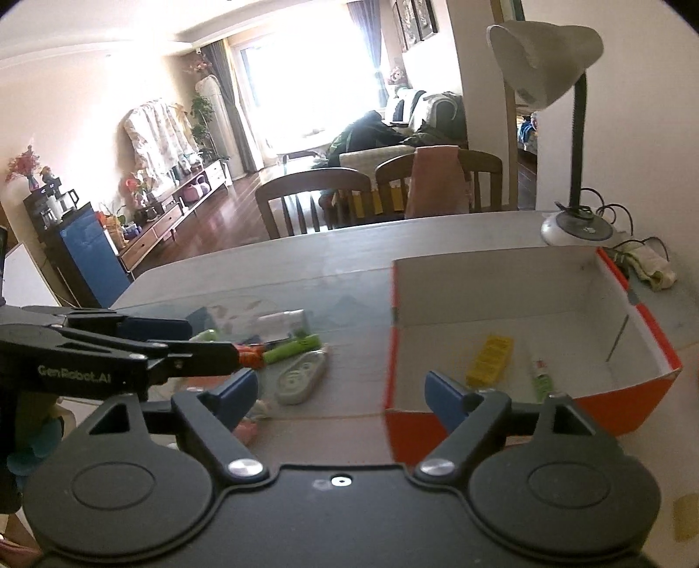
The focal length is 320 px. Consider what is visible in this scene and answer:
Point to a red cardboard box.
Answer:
(647, 332)

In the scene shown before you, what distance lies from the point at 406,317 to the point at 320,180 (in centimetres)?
80.7

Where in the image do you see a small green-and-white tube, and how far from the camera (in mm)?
(541, 378), 304 mm

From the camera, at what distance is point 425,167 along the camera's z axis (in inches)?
39.92

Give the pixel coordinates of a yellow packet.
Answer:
(489,358)

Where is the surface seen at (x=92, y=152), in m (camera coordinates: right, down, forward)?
(-2.381, -1.375, 2.174)

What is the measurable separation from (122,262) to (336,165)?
6.311ft

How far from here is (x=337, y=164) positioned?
6.891ft

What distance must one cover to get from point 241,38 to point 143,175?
2.659m

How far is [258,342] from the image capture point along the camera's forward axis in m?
0.482

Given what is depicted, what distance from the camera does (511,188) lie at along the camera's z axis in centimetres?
202.2

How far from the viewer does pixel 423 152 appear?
0.996 metres

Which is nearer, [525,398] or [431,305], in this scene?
[525,398]

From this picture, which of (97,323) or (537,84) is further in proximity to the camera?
(537,84)

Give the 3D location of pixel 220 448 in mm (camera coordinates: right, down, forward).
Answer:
(-26, 32, 60)

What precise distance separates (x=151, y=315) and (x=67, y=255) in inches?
77.43

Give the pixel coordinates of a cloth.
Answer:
(651, 264)

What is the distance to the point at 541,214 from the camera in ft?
2.000

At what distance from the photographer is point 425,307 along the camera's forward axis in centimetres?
41.1

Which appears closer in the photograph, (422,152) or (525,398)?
(525,398)

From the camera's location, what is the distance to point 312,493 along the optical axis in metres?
0.049

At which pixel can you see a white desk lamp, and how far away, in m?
[546,66], 0.258 m

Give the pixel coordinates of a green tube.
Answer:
[291, 350]
